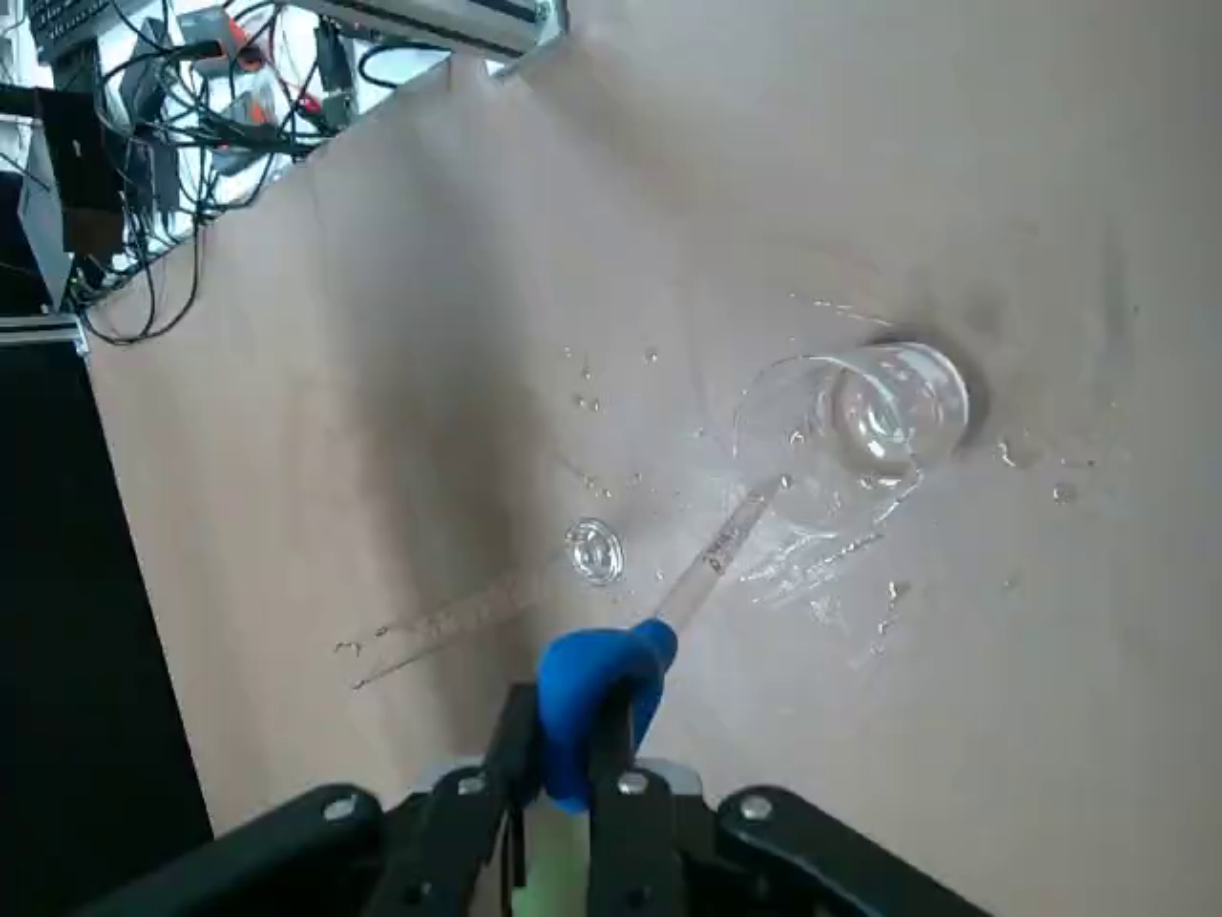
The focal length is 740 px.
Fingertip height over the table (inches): 14
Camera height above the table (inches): 18
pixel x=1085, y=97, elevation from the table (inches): 0
